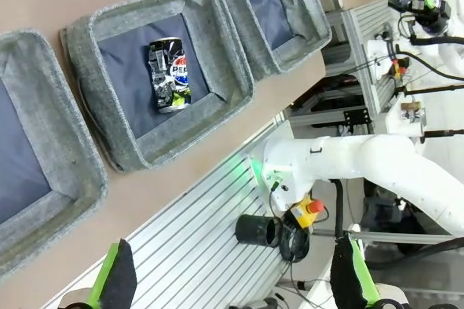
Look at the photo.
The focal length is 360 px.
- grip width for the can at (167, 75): 2.3in
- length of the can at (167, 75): 4.4in
